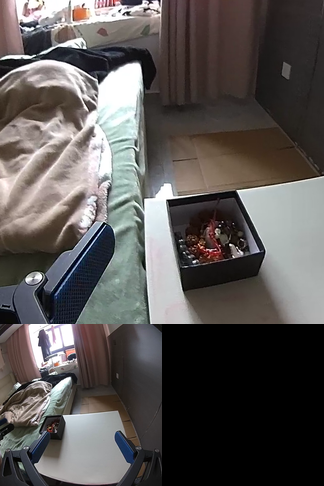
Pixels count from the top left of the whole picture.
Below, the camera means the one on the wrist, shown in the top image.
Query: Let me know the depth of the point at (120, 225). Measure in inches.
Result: Estimated at 16.1 inches.
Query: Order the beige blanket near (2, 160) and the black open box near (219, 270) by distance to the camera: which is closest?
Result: The black open box, it seems.
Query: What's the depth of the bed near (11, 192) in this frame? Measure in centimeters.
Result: 36.5 centimeters.
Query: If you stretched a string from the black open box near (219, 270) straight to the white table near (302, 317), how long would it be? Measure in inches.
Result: It's about 4.9 inches.
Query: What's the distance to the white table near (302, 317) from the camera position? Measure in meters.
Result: Roughly 0.237 meters.
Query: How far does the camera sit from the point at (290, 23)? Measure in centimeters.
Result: Somewhere near 112.9 centimeters.
